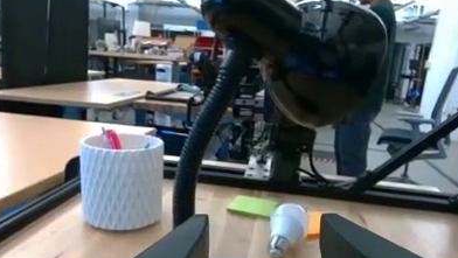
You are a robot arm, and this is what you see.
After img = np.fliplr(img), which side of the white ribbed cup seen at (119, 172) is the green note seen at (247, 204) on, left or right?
left
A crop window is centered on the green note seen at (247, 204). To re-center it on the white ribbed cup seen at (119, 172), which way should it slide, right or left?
left
